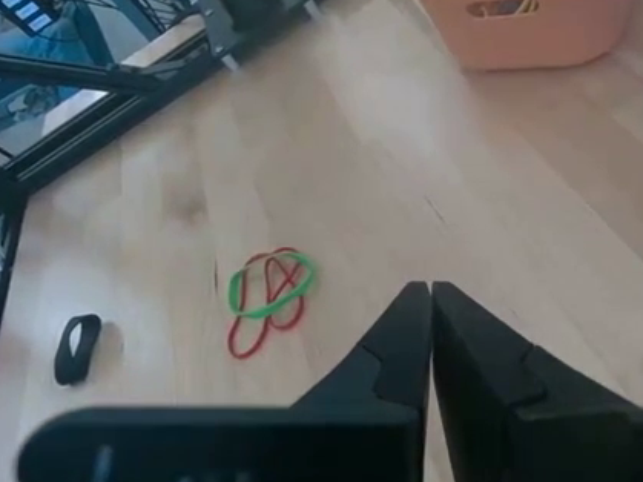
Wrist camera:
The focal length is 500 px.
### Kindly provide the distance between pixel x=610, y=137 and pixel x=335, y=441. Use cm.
30.7 cm or so.

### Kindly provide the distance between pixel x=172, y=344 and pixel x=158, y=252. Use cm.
9.9 cm or so.

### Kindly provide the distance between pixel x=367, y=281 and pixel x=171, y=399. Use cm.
15.2 cm or so.

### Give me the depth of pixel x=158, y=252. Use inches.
Maybe 17.3 in.

